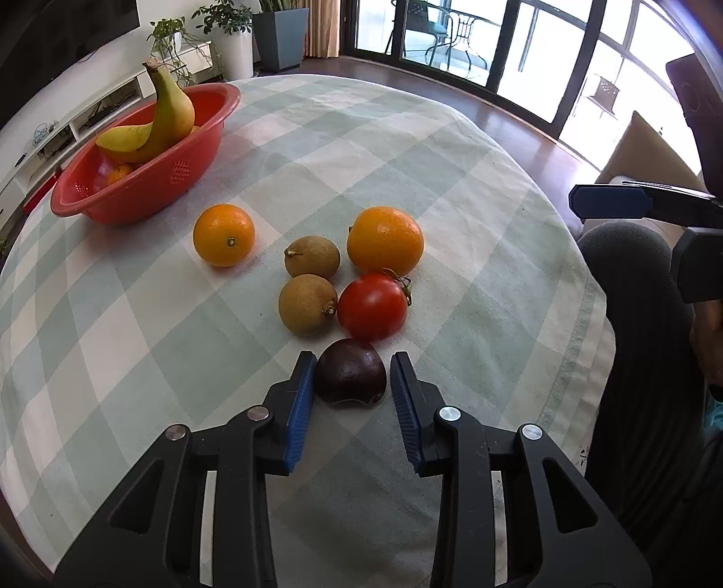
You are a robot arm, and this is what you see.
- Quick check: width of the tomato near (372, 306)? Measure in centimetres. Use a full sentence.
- The estimated width of the tomato near (372, 306) is 3.3 cm.
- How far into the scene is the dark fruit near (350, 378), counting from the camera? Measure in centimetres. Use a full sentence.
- The dark fruit near (350, 378) appears at a camera distance of 10.4 cm.
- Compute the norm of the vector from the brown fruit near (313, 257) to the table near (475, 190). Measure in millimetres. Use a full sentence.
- The distance of the brown fruit near (313, 257) from the table near (475, 190) is about 155 mm.
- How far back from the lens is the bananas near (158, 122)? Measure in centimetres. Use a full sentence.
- The depth of the bananas near (158, 122) is 12.8 cm.
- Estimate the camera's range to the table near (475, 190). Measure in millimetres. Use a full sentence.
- The range from the camera to the table near (475, 190) is 207 mm.
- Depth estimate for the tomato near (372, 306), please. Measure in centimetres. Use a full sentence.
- The tomato near (372, 306) is at a depth of 12.1 cm.
